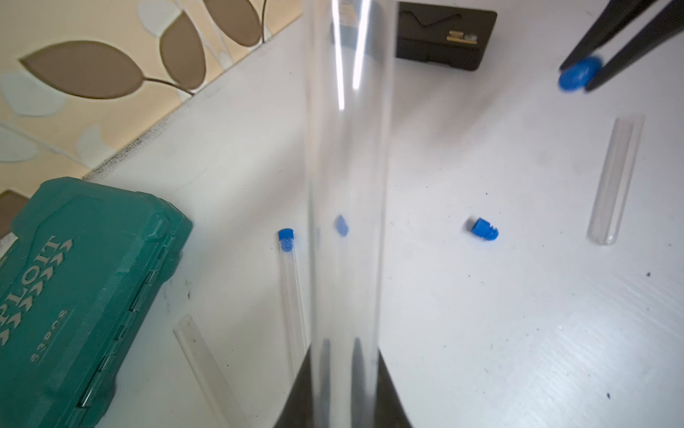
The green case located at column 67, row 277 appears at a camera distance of 9.2 in.
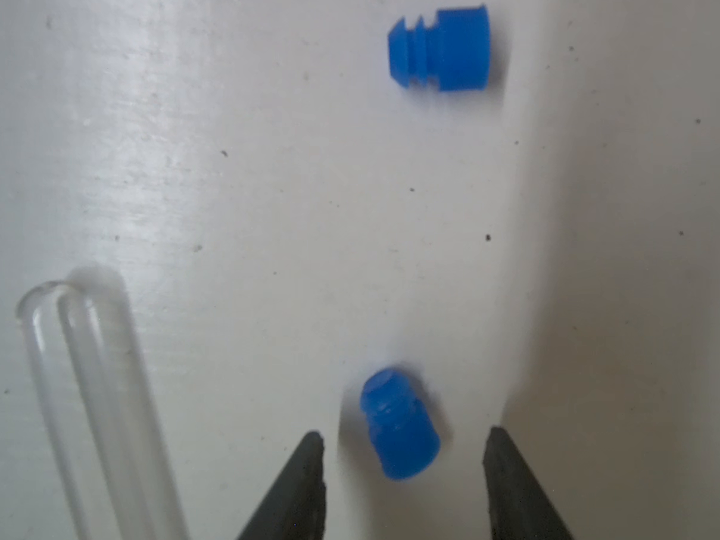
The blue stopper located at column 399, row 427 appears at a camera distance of 4.1 in.
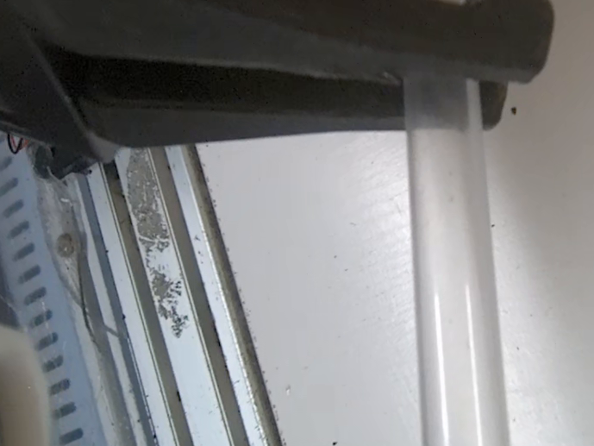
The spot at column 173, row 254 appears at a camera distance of 11.1 in.
